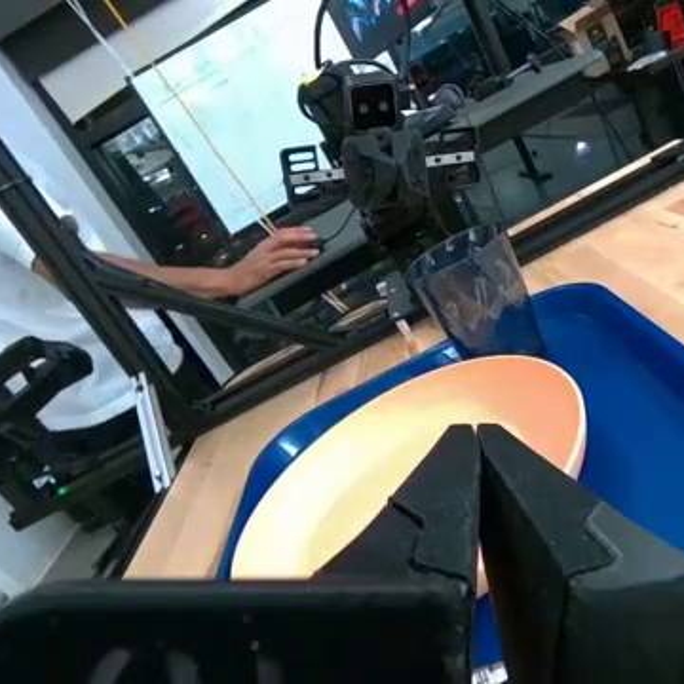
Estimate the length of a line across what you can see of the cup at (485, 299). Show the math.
True span ≈ 7.7 cm
Endpoints: (435, 317), (525, 285)
Span in pixels = √((525 - 435)² + (317 - 285)²) = 96 px
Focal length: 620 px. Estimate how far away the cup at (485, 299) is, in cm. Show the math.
Distance = focal length × true span / span in pixels = 620 × 7.7 / 96 = 49.7 cm
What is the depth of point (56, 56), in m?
3.233
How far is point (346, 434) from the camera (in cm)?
48.4
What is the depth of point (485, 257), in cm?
47.5
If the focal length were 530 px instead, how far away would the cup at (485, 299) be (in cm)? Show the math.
Distance = focal length × true span / span in pixels = 530 × 7.7 / 96 = 42.5 cm
